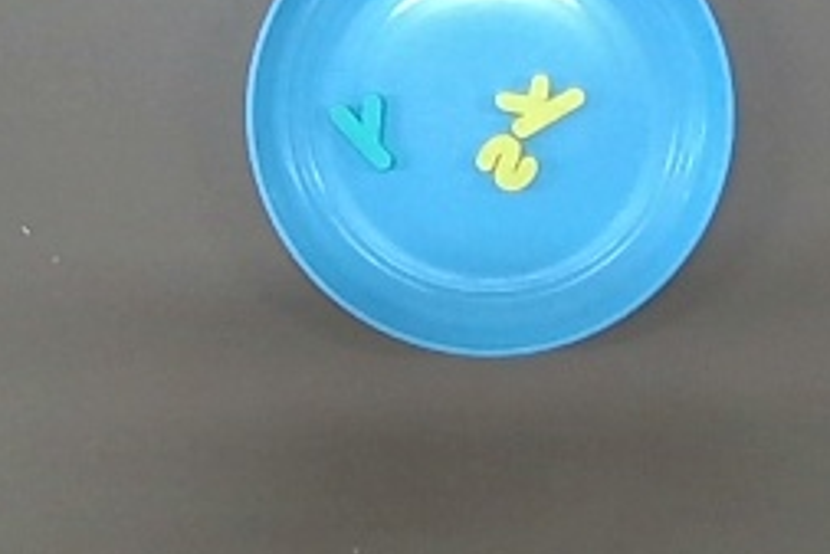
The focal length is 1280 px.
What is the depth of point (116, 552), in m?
0.568
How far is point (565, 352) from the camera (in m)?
0.550
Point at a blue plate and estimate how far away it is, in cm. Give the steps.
Pixel: (490, 106)
Edge pixels: (251, 141), (730, 88)
Size in pixels = √((730 - 251)² + (141 - 88)²) = 482 px
True size ≈ 19.6 cm
Distance = focal length · true size / size in pixels = 1280 · 19.6 / 482 = 52.0 cm
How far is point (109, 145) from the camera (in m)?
0.550
